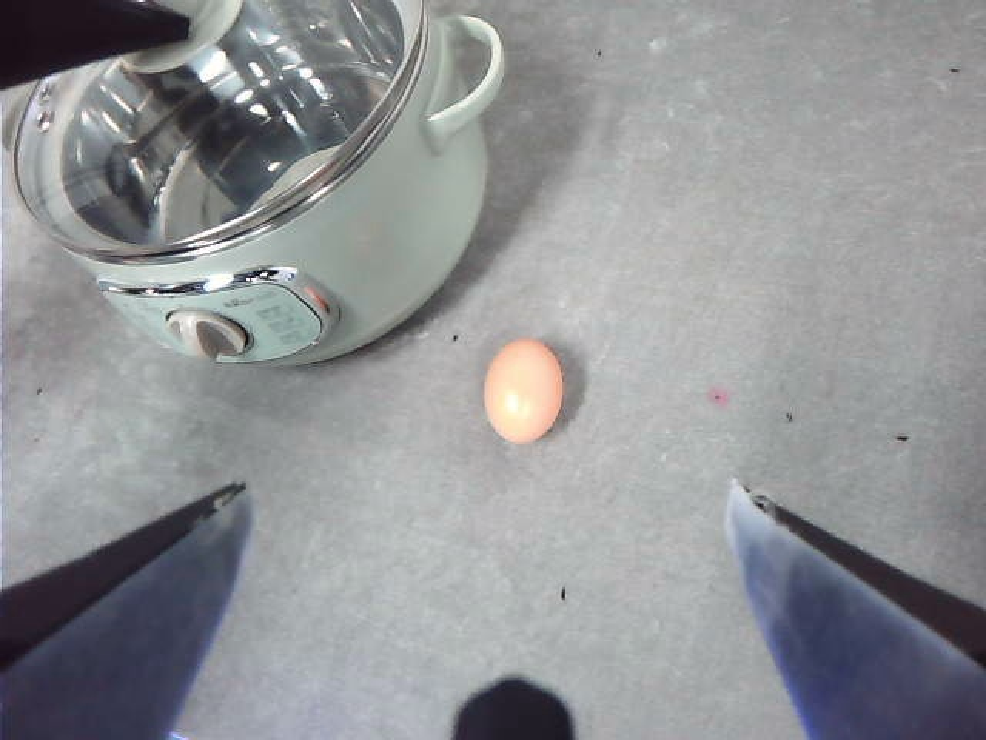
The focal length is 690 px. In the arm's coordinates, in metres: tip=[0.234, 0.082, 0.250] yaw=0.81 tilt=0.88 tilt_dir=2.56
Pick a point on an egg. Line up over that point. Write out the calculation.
Egg: pixel (521, 392)
Going straight down, the gripper lands at: (600, 649)
Gap right in the image ~ -0.031 m
Gap up in the image ~ 0.120 m
Image right, in the arm's axes = (cos(yaw), sin(yaw)) = (cos(0.81), sin(0.81)) = (0.689, 0.724)
Image up, in the arm's axes = (-sin(yaw), cos(yaw)) = (-0.724, 0.689)
Move = gap right * image right + gap up * image up = -0.031 * (0.689, 0.724) + 0.120 * (-0.724, 0.689) = (-0.108, 0.060) m
Goal = tip + move = (0.234, 0.082) + (-0.108, 0.060) = (0.126, 0.142) m
Length of the move = sqrt((-0.108)**2 + 0.060**2) = 0.124 m
Already lined up (within 0.02 m)? 0.124 >= 0.02, so no
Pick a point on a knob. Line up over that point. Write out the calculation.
Knob: pixel (210, 338)
Going straight down, the gripper lands at: (600, 649)
Gap right in the image ~ -0.187 m
Gap up in the image ~ 0.143 m
Image right, in the arm's axes = (cos(yaw), sin(yaw)) = (cos(0.81), sin(0.81)) = (0.689, 0.724)
Image up, in the arm's axes = (-sin(yaw), cos(yaw)) = (-0.724, 0.689)
Move = gap right * image right + gap up * image up = -0.187 * (0.689, 0.724) + 0.143 * (-0.724, 0.689) = (-0.232, -0.037) m
Goal = tip + move = (0.234, 0.082) + (-0.232, -0.037) = (0.002, 0.045) m
Length of the move = sqrt((-0.232)**2 + (-0.037)**2) = 0.235 m
Already lined up (within 0.02 m)? 0.235 >= 0.02, so no
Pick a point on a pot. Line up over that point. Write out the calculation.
Pot: pixel (262, 184)
Going straight down, the gripper lands at: (600, 649)
Gap right in the image ~ -0.215 m
Gap up in the image ~ 0.300 m
Image right, in the arm's axes = (cos(yaw), sin(yaw)) = (cos(0.81), sin(0.81)) = (0.689, 0.724)
Image up, in the arm's axes = (-sin(yaw), cos(yaw)) = (-0.724, 0.689)
Move = gap right * image right + gap up * image up = -0.215 * (0.689, 0.724) + 0.300 * (-0.724, 0.689) = (-0.365, 0.051) m
Goal = tip + move = (0.234, 0.082) + (-0.365, 0.051) = (-0.131, 0.133) m
Length of the move = sqrt((-0.365)**2 + 0.051**2) = 0.369 m
Already lined up (within 0.02 m)? 0.369 >= 0.02, so no
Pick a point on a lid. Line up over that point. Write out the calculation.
Lid: pixel (162, 153)
Going straight down, the gripper lands at: (600, 649)
Gap right in the image ~ -0.262 m
Gap up in the image ~ 0.295 m
Image right, in the arm's axes = (cos(yaw), sin(yaw)) = (cos(0.81), sin(0.81)) = (0.689, 0.724)
Image up, in the arm's axes = (-sin(yaw), cos(yaw)) = (-0.724, 0.689)
Move = gap right * image right + gap up * image up = -0.262 * (0.689, 0.724) + 0.295 * (-0.724, 0.689) = (-0.394, 0.014) m
Goal = tip + move = (0.234, 0.082) + (-0.394, 0.014) = (-0.160, 0.096) m
Length of the move = sqrt((-0.394)**2 + 0.014**2) = 0.394 m
Already lined up (within 0.02 m)? 0.394 >= 0.02, so no
